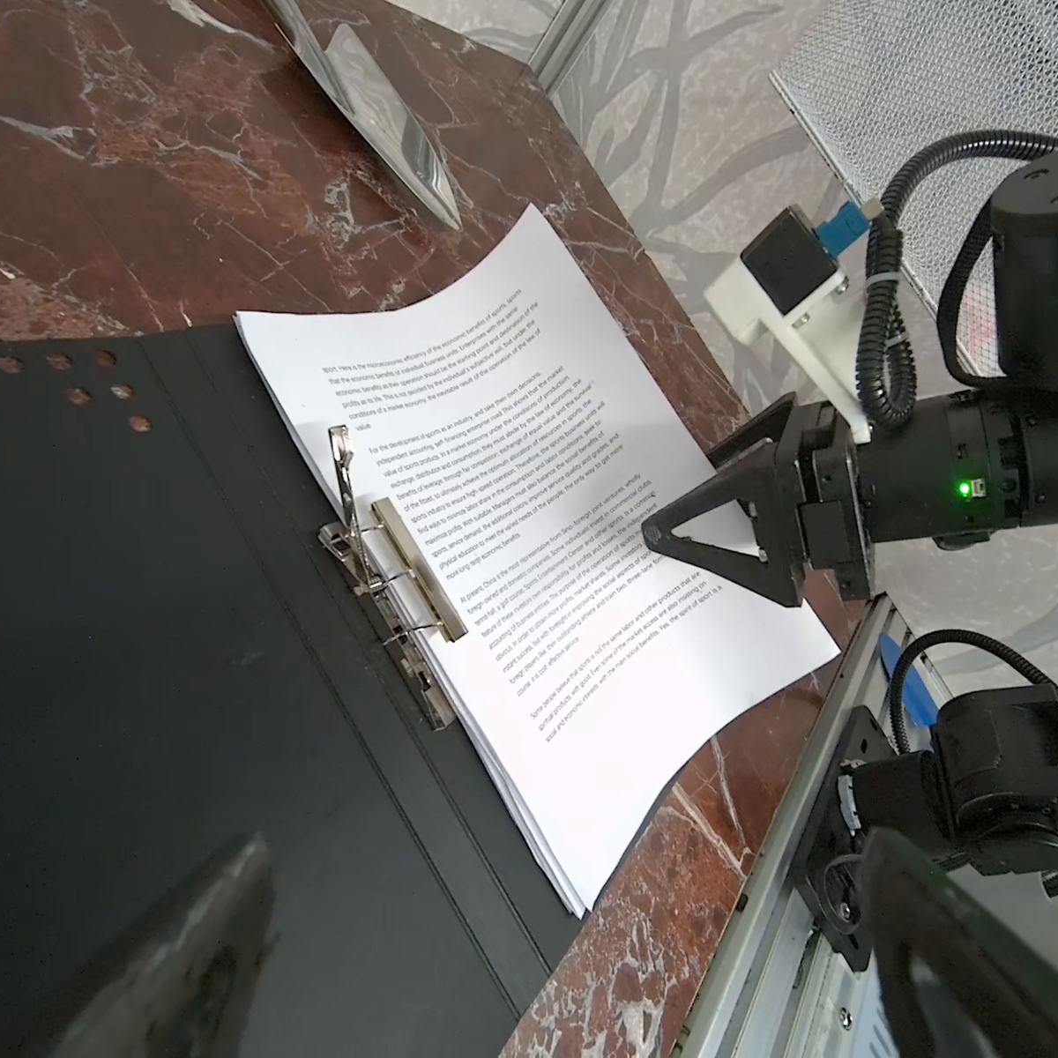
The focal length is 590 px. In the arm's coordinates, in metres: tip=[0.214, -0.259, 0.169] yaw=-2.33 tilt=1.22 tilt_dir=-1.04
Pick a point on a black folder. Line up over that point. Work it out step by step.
Black folder: pixel (59, 670)
Where the gripper would land: (260, 950)
Error right in the picture ~ -0.082 m
Error up in the picture ~ 0.067 m
Picture right, in the arm's axes = (cos(yaw), sin(yaw)) = (cos(-2.33), sin(-2.33)) = (-0.688, -0.725)
Picture up, in the arm's axes = (-sin(yaw), cos(yaw)) = (0.725, -0.688)
Move = error right * picture right + error up * picture up = -0.082 * (-0.688, -0.725) + 0.067 * (0.725, -0.688) = (0.105, 0.013) m
Goal = tip + move = (0.214, -0.259) + (0.105, 0.013) = (0.319, -0.246) m
Length of the move = sqrt(0.105**2 + 0.013**2) = 0.106 m
Lined up already (within 0.02 m)? 0.106 >= 0.02, so no
